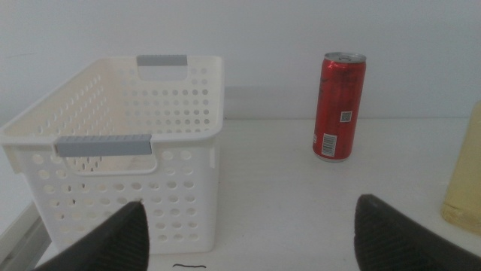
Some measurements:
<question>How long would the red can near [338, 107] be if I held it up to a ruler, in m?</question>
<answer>0.151 m</answer>
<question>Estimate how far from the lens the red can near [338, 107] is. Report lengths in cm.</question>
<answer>44.3 cm</answer>
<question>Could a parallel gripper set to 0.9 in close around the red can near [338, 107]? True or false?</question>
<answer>false</answer>
